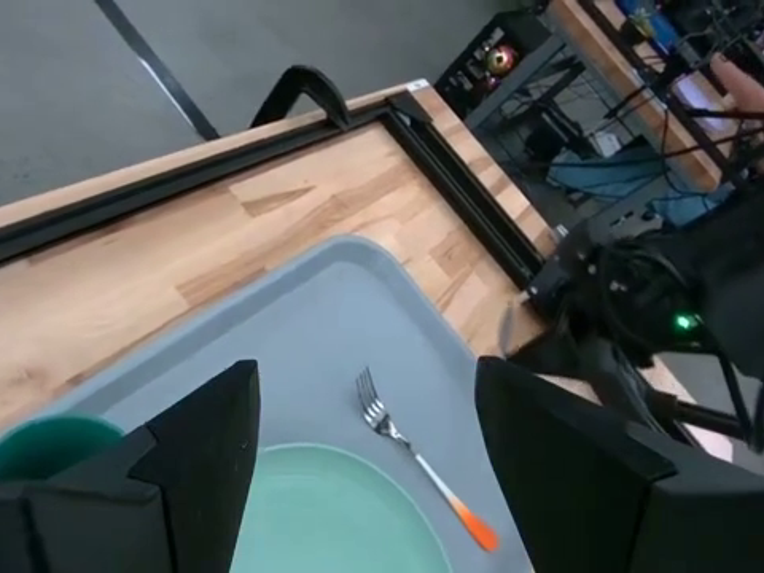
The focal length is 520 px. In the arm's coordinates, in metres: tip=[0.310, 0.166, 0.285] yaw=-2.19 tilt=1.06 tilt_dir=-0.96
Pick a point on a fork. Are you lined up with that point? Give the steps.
Fork: pixel (373, 408)
Spot straight below the gripper: (91, 558)
Offset right in the image ≈ 0.214 m
Offset up in the image ≈ 0.140 m
Image right, in the arm's axes = (cos(yaw), sin(yaw)) = (cos(-2.19), sin(-2.19)) = (-0.580, -0.814)
Image up, in the arm's axes = (-sin(yaw), cos(yaw)) = (0.814, -0.580)
Move = offset right × image right + offset up × image up = 0.214 × (-0.580, -0.814) + 0.140 × (0.814, -0.580) = (-0.010, -0.255) m
Target = tip + move = (0.310, 0.166) + (-0.010, -0.255) = (0.300, -0.089) m
Distance to move = √((-0.010)² + (-0.255)²) = 0.255 m
Lined up (within 0.02 m)? 0.255 ≥ 0.02, so no
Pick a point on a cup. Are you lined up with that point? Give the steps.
Cup: pixel (58, 440)
Spot straight below the gripper: (91, 558)
Offset right in the image ≈ -0.043 m
Offset up in the image ≈ 0.039 m
Image right, in the arm's axes = (cos(yaw), sin(yaw)) = (cos(-2.19), sin(-2.19)) = (-0.580, -0.814)
Image up, in the arm's axes = (-sin(yaw), cos(yaw)) = (0.814, -0.580)
Move = offset right × image right + offset up × image up = -0.043 × (-0.580, -0.814) + 0.039 × (0.814, -0.580) = (0.057, 0.012) m
Target = tip + move = (0.310, 0.166) + (0.057, 0.012) = (0.367, 0.178) m
Distance to move = √(0.057² + 0.012²) = 0.058 m
Lined up (within 0.02 m)? 0.058 ≥ 0.02, so no
